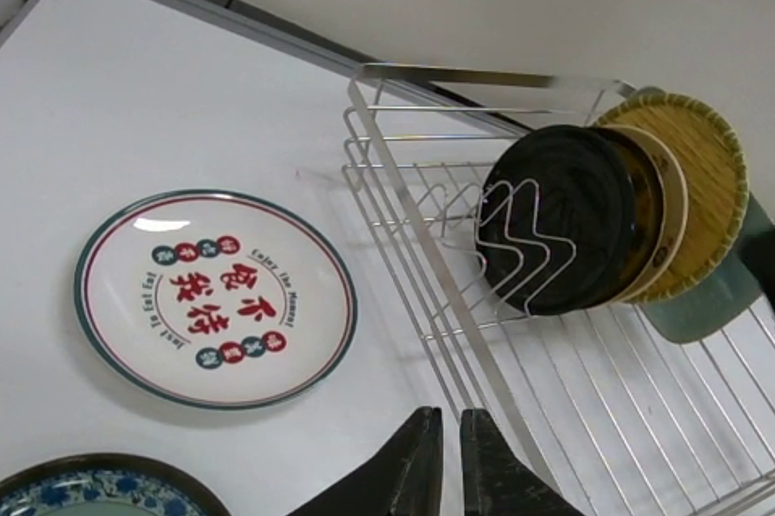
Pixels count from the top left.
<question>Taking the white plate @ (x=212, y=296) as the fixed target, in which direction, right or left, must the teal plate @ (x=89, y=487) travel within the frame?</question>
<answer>Right.</answer>
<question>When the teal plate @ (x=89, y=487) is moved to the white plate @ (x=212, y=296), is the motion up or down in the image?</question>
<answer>Up.</answer>
